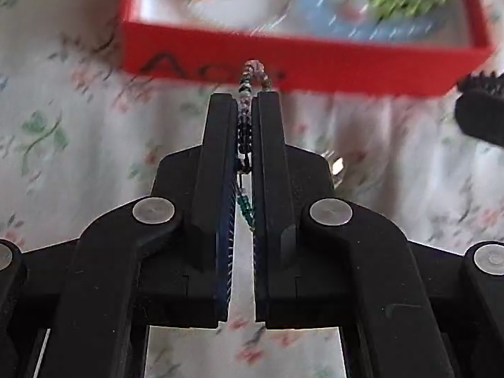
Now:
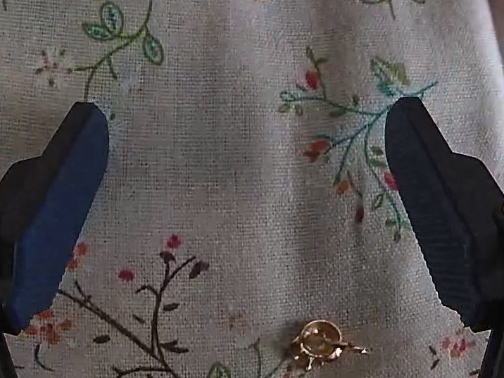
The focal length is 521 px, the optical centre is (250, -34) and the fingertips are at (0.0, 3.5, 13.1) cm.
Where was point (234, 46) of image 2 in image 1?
[106, 138]
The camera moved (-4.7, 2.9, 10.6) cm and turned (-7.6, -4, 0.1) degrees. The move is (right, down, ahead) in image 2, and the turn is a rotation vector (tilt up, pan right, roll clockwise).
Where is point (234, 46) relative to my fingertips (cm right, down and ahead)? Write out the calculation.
In image 1: (106, 138)
Lens distortion: too large to triangulate
Estimated depth ~ 13.8 cm
Right of the camera = (x - centre x) * depth / focal length = (234 - 250) * 13.8 / 521 = -0.4 cm
Down from the camera = (y - centre y) * depth / focal length = (46 - (-34)) * 13.8 / 521 = 2.1 cm
Offset = (right, down, depth) - fingertips = (-0.4, 2.1, 13.8) - (0.0, 3.5, 13.1) = (-0.4, -1.4, 0.7) cm
Is that point where the fingertips would close? maybe
